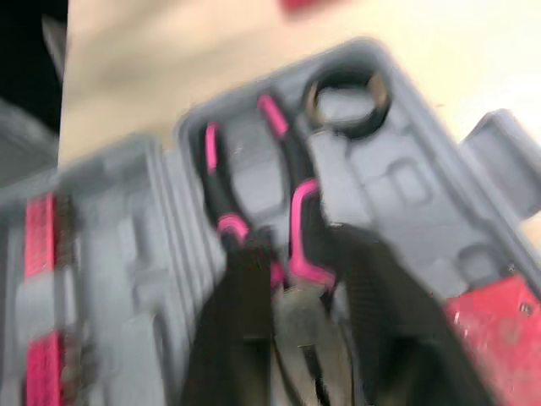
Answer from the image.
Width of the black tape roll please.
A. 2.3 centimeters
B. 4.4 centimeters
B
